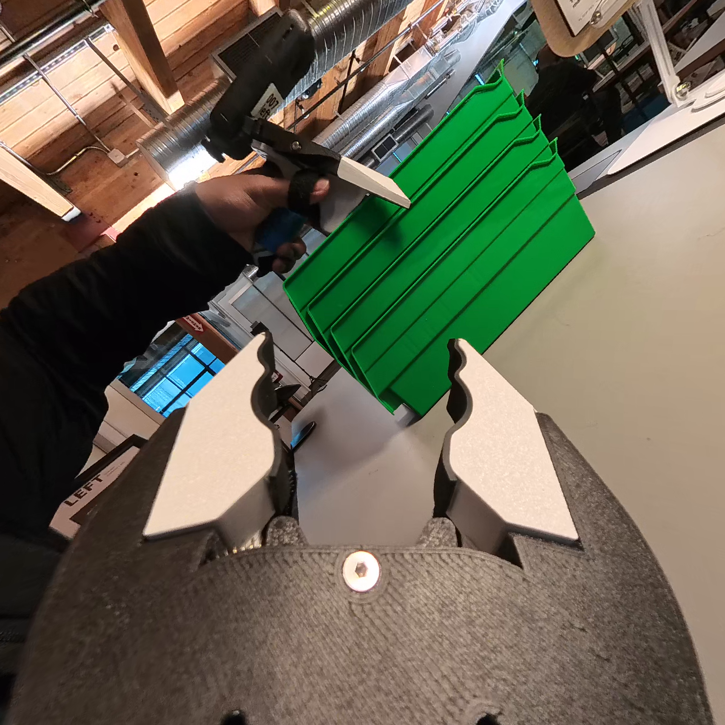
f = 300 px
What's the depth of the dark sleeve at [98, 313] in this frame? Roughly is fine. Answer: 32 cm
Calculate the distance from the pale table at [627, 392] to the dark sleeve at [98, 313]. Roughly is fine. Answer: 45 cm
Which is nearer to us in this shot, the small red-and-white arrow sign at [194, 323] or the pale table at [627, 392]? Answer: The pale table
Guess how far pixel [724, 75] is from the lens. Roughly is fine. Answer: 35 cm
